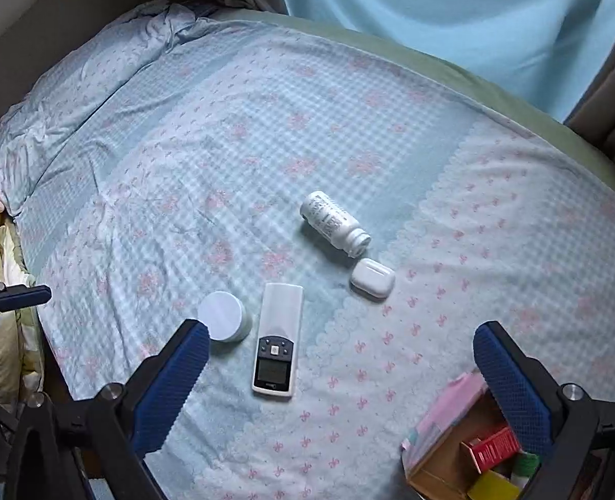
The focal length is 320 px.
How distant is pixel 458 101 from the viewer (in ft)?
1.667

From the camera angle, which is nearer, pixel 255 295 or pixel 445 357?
pixel 445 357

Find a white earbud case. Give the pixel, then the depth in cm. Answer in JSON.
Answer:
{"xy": [373, 278], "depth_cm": 41.7}

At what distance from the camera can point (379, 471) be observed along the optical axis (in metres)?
0.330

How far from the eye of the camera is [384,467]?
331 millimetres

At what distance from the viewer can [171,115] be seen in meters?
0.648

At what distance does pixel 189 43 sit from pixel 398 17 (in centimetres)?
65.3

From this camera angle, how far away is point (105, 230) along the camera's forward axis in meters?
0.556

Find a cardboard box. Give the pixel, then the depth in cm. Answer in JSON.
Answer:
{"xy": [446, 474], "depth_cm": 30.1}

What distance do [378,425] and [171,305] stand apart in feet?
1.165

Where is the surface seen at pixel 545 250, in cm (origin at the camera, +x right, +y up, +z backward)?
(36.4, -0.6, -38.5)

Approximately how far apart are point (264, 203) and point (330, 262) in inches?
5.78

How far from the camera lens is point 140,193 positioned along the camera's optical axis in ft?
1.870

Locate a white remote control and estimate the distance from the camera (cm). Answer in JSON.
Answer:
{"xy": [277, 338], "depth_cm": 41.1}

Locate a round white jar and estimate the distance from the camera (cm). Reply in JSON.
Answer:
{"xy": [225, 315], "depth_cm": 41.0}

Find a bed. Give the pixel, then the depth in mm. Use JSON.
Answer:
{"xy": [235, 152], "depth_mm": 561}

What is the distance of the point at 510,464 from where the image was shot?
282 mm

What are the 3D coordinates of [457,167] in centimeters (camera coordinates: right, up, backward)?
(24.5, 13.5, -46.7)

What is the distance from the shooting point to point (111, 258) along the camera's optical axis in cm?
52.5

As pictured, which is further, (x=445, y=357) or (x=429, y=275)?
(x=429, y=275)

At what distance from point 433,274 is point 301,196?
9.29 inches

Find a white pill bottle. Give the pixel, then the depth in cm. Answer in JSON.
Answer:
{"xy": [334, 223], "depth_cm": 42.8}

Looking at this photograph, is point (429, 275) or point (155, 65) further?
point (155, 65)
